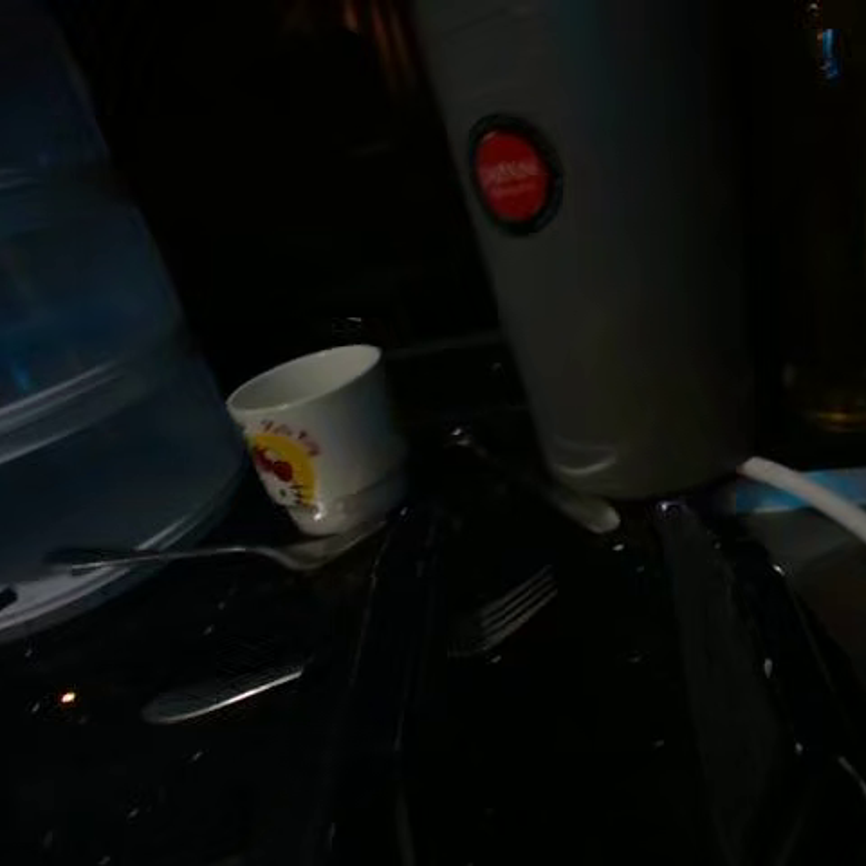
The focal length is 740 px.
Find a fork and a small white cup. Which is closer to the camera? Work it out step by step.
Fork: pixel (495, 621), depth ≈ 29.1 cm
Small white cup: pixel (314, 415), depth ≈ 36.2 cm
Compare the depths: 29.1 < 36.2
Answer: fork
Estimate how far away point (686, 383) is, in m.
0.327
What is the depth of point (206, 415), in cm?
45.7
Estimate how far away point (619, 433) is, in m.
0.337
